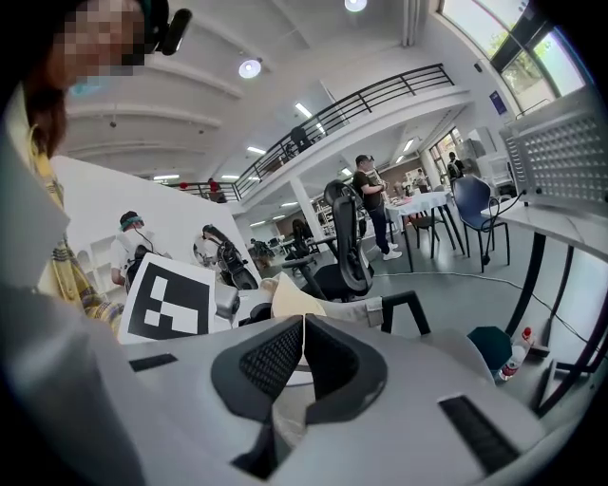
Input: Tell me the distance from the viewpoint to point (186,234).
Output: 6.5 ft
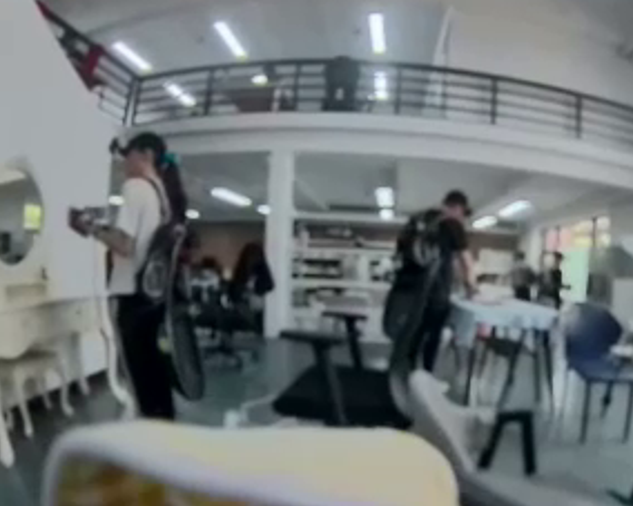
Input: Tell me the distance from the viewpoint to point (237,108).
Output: 14.8 ft
